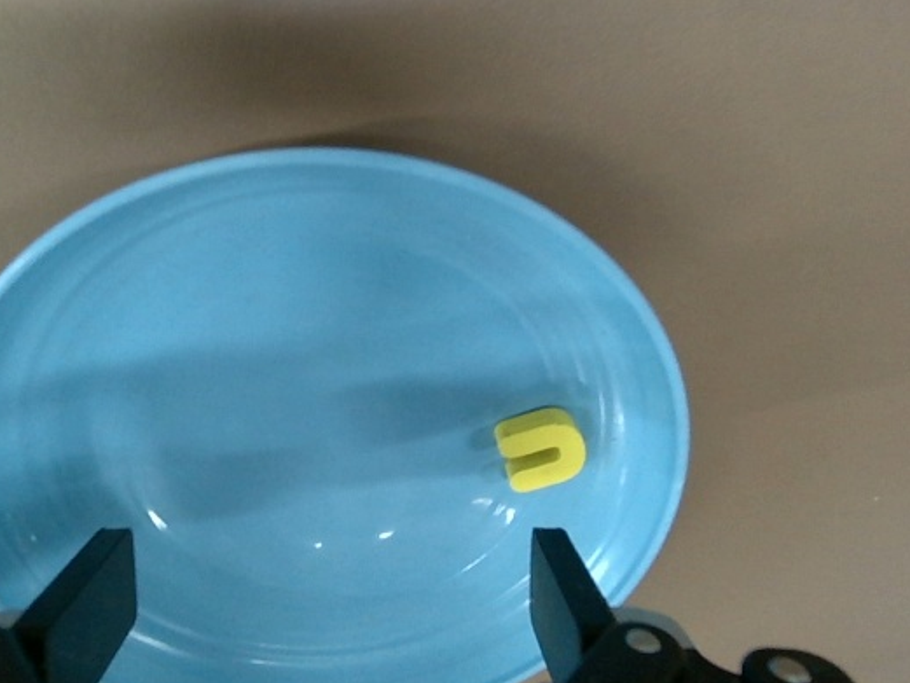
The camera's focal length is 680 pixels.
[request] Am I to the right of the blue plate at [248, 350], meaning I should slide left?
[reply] Yes.
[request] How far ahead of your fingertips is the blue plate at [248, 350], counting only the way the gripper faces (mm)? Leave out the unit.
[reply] 24
